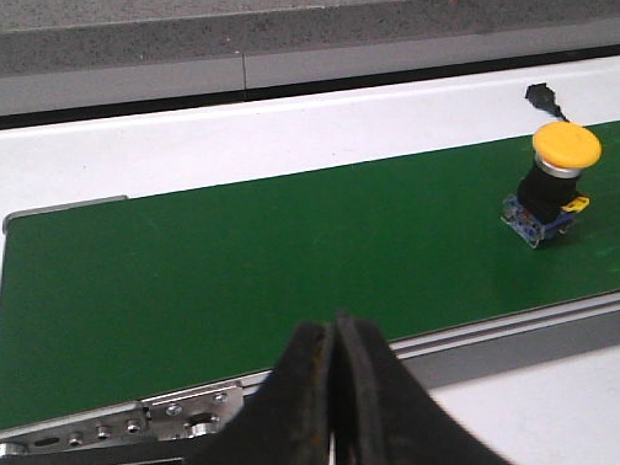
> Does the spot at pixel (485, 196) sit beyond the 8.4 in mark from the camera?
Yes.
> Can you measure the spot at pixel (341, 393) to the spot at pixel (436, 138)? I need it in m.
0.485 m.
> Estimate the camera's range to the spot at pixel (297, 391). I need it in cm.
8.7 cm.
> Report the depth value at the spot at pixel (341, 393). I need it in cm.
10.3 cm.
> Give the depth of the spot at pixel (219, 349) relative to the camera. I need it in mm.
337 mm.
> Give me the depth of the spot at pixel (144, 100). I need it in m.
0.579 m.
